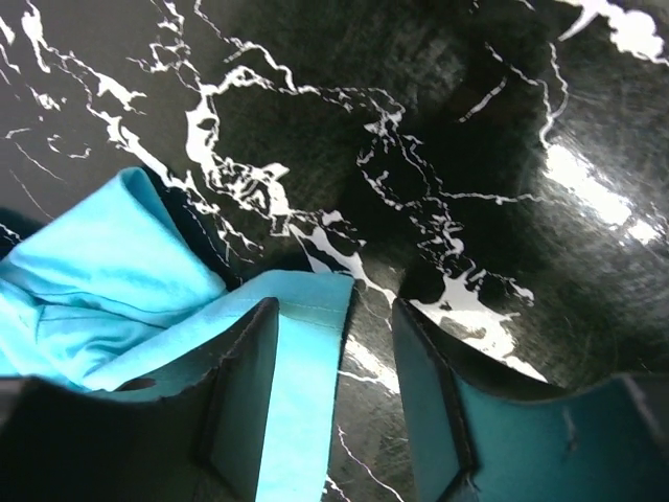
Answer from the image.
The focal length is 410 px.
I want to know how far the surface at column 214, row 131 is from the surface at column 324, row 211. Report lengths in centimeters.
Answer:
5.0
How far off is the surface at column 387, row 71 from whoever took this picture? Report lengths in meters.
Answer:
0.123
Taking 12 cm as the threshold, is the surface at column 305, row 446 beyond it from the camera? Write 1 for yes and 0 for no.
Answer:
1
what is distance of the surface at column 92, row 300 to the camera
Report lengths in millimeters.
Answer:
197
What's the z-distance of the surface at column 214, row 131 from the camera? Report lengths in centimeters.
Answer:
14.9
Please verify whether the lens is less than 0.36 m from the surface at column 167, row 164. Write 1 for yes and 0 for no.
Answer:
1
